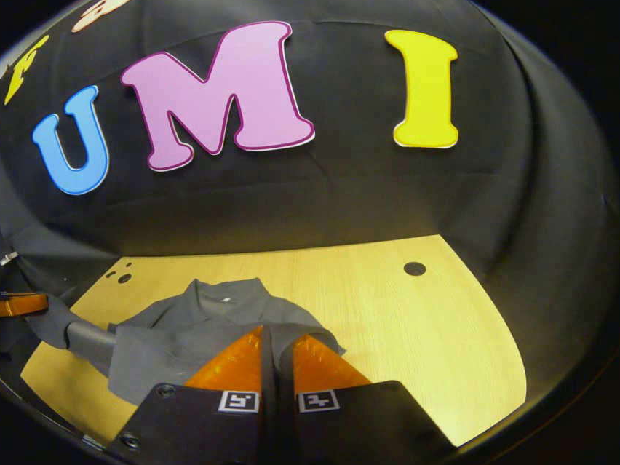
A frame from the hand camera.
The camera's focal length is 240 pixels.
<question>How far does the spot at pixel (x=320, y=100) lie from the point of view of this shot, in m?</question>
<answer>0.346 meters</answer>
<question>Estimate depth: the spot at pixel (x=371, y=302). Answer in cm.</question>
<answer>46.4 centimeters</answer>
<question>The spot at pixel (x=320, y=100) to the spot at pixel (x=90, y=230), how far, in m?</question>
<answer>0.792 meters</answer>
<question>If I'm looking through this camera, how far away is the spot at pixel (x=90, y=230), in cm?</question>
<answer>51.0 centimeters</answer>
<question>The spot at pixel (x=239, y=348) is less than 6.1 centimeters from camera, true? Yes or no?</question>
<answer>No</answer>
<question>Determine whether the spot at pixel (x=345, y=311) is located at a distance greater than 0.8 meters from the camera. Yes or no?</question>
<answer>No</answer>
